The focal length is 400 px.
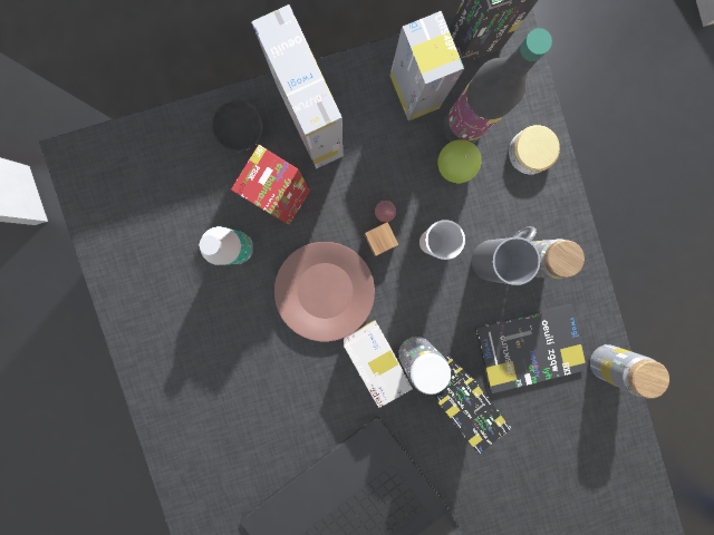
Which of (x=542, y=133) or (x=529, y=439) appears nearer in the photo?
(x=542, y=133)

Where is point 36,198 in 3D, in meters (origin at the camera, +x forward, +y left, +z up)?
(1.516, 1.225, 0.262)

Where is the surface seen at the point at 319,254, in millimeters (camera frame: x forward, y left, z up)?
(748, 70, 24)

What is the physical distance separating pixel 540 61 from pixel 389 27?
18.06 inches

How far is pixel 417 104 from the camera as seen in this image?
0.68m

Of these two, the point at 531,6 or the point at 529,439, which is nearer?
the point at 531,6

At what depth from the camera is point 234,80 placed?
3.530 feet

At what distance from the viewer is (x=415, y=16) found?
103.4cm

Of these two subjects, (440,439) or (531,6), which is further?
(440,439)

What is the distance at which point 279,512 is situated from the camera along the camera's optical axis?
0.76 metres

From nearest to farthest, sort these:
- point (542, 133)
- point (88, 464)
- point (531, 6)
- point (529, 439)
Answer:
point (531, 6)
point (542, 133)
point (529, 439)
point (88, 464)

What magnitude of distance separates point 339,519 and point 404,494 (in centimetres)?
13.3

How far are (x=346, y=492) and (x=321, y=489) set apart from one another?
0.155ft

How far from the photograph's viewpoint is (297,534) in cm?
76.0

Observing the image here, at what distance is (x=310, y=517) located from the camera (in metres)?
0.76

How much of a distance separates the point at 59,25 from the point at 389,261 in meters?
0.73

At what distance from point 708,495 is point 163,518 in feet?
7.35

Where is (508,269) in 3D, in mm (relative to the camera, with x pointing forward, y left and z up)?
(767, -292, -3)

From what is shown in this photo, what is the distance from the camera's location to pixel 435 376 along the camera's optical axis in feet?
2.06

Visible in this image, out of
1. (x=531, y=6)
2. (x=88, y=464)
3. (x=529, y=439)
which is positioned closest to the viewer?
(x=531, y=6)

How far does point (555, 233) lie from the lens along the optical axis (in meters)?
0.77

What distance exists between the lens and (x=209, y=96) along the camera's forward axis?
29.36 inches

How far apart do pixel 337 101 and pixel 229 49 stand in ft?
1.22
